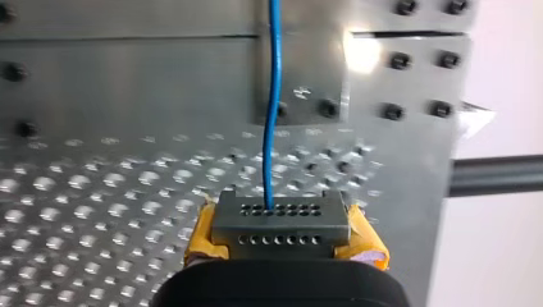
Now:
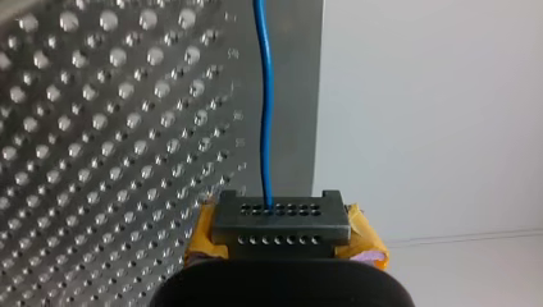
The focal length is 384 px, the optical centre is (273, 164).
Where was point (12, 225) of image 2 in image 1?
out of view
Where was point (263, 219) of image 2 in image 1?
on the gripper
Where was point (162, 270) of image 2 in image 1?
out of view
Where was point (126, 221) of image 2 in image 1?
out of view
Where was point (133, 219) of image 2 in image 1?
out of view
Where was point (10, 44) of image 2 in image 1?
out of view
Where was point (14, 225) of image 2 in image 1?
out of view
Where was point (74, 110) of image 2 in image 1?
out of view
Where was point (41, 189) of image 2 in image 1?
out of view
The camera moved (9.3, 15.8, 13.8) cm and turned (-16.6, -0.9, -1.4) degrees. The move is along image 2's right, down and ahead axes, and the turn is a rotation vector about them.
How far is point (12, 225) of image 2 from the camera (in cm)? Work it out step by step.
In image 1: out of view, so can't triangulate
Estimated depth ~ 27.4 cm
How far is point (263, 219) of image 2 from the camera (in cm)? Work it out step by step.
In image 1: it moves with the camera, so can't triangulate
Estimated depth ~ 11.7 cm
